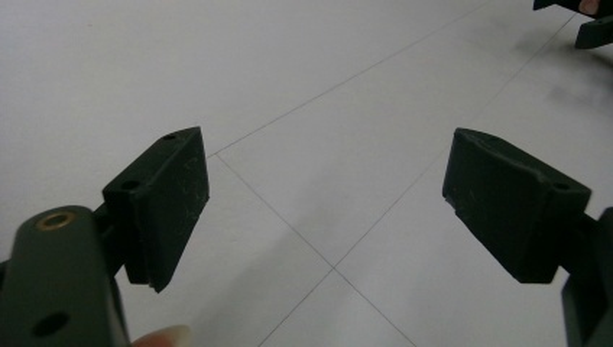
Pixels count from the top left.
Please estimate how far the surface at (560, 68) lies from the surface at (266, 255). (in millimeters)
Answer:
384 millimeters
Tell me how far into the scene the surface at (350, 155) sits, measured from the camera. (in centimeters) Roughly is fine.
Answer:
20 centimeters
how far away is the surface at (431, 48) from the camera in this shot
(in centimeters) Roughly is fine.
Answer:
31 centimeters
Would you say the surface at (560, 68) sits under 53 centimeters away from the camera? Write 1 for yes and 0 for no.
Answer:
1
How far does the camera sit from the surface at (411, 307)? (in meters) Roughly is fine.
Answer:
0.15 meters
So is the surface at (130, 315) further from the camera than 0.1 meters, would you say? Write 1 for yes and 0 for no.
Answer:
1
